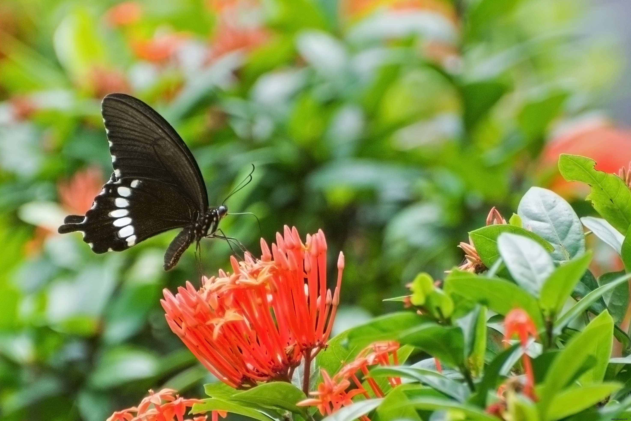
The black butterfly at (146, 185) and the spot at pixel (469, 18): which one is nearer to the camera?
black butterfly at (146, 185)
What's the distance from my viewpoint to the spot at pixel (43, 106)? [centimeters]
42.0
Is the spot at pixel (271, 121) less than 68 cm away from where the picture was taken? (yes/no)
Yes
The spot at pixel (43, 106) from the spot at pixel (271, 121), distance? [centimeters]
8.9
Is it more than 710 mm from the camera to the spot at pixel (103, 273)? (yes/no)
No
